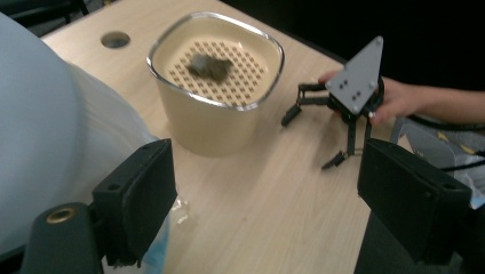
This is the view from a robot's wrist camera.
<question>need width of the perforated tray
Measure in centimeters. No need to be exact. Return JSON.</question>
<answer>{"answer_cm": 14}</answer>
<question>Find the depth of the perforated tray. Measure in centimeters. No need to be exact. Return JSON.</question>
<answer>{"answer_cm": 31}</answer>
